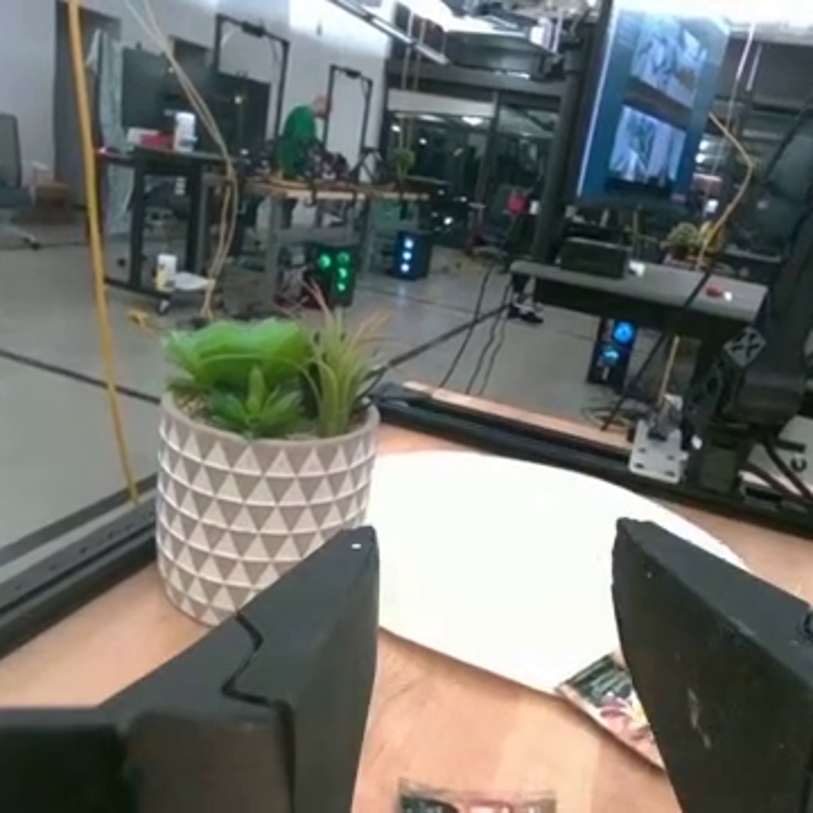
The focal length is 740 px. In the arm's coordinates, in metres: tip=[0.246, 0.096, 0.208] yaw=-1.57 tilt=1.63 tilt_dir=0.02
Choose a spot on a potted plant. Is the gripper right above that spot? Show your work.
Potted plant: at (265, 459)
Going straight down, the gripper lands: below the image
Gap right in the image ≈ -0.080 m
Gap up in the image ≈ 0.256 m
Image right, in the arm's axes = (cos(yaw), sin(yaw)) = (cos(-1.57), sin(-1.57)) = (0.001, -1.000)
Image up, in the arm's axes = (-sin(yaw), cos(yaw)) = (1.000, 0.001)
Move = gap right × image right + gap up × image up = -0.080 × (0.001, -1.000) + 0.256 × (1.000, 0.001) = (0.256, 0.080) m
Target = tip + move = (0.246, 0.096) + (0.256, 0.080) = (0.502, 0.176) m
Distance to move = √(0.256² + 0.080²) = 0.268 m
Lined up (within 0.02 m)? 0.268 ≥ 0.02, so no
